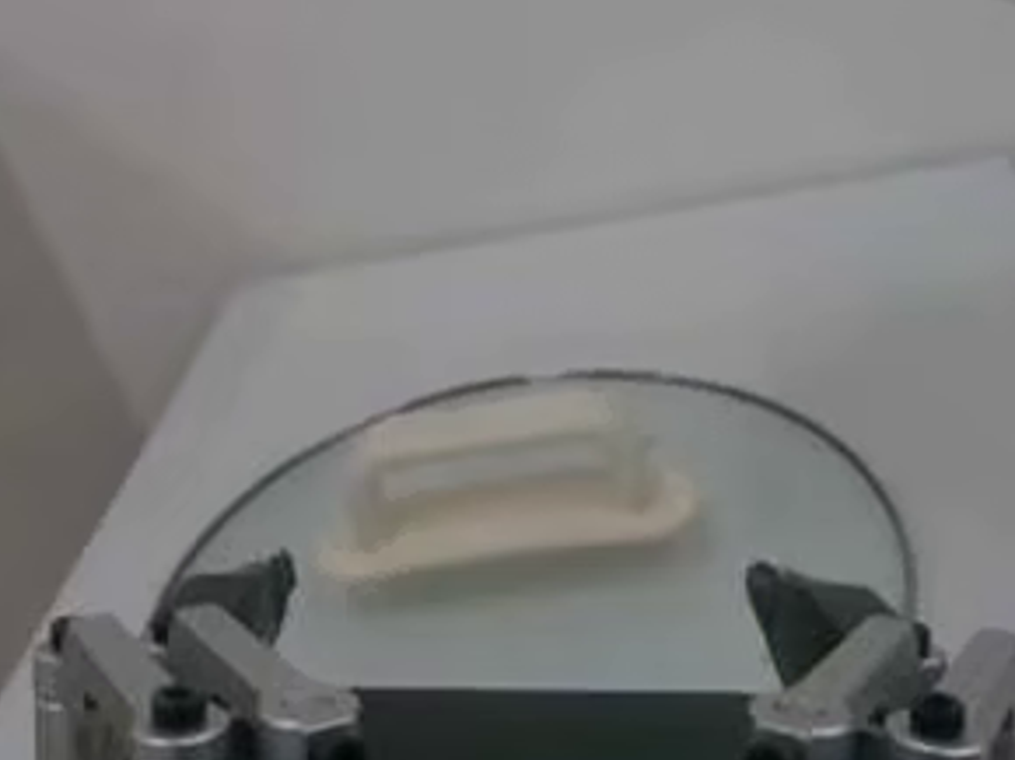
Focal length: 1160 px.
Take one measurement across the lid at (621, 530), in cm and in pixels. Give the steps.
Actual size ~ 28.3 cm
Edges: (215, 525), (901, 535)
Size in pixels = sqrt((901 - 215)**2 + (535 - 525)**2) = 686 px
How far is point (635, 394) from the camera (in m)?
0.53
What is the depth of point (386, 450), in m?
0.41
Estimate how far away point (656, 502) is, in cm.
41.3
